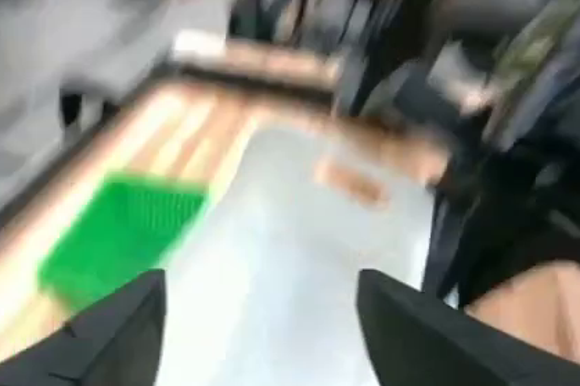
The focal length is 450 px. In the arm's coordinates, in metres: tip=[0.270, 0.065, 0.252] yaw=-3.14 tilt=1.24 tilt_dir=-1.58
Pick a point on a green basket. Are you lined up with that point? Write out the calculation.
Green basket: at (137, 215)
Going straight down, the gripper lands: below the image
Gap right in the image ≈ -0.103 m
Gap up in the image ≈ 0.300 m
Image right, in the arm's axes = (cos(yaw), sin(yaw)) = (cos(-3.14), sin(-3.14)) = (-1.000, -0.002)
Image up, in the arm's axes = (-sin(yaw), cos(yaw)) = (0.002, -1.000)
Move = gap right · image right + gap up · image up = -0.103 · (-1.000, -0.002) + 0.300 · (0.002, -1.000) = (0.104, -0.300) m
Goal = tip + move = (0.270, 0.065) + (0.104, -0.300) = (0.374, -0.235) m
Distance to move = √(0.104² + (-0.300)²) = 0.318 m
Lined up (within 0.02 m)? 0.318 ≥ 0.02, so no
